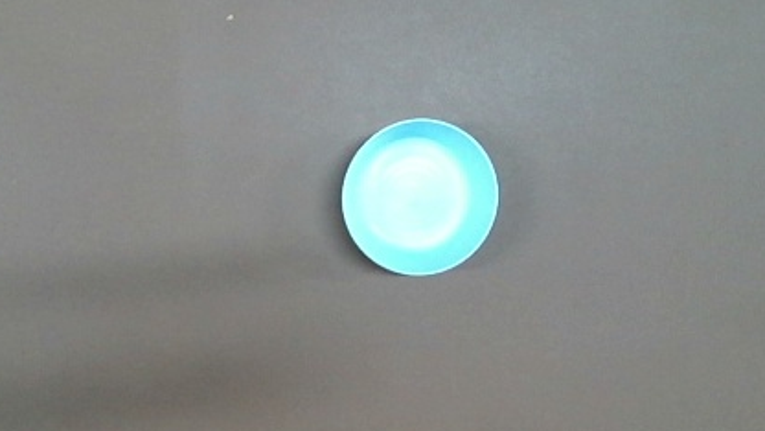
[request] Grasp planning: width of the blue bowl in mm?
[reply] 125 mm
